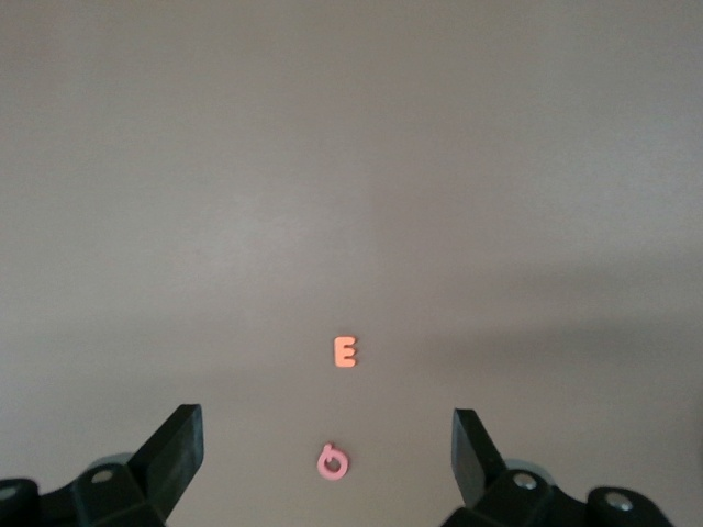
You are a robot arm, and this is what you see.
How far does the camera sit from the pink letter at pixel column 331, row 462? A rough figure will do. Spell it out.
Forty-six centimetres.
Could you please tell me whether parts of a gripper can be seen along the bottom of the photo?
Yes, parts of a gripper can be seen along the bottom of the photo.
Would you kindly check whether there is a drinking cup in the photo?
No, there is no drinking cup in the photo.
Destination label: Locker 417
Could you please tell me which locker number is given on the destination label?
The destination label gives locker number 417.
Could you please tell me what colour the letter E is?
The letter E is orange.
